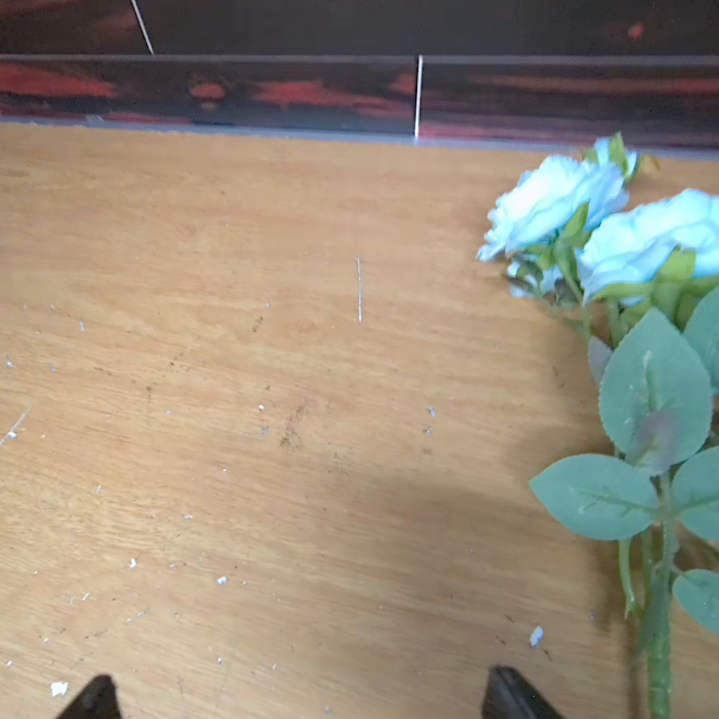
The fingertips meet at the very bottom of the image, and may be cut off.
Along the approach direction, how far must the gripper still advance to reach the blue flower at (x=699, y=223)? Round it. 7in.
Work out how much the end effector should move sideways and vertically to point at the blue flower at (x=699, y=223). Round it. 7in right, 2in up.
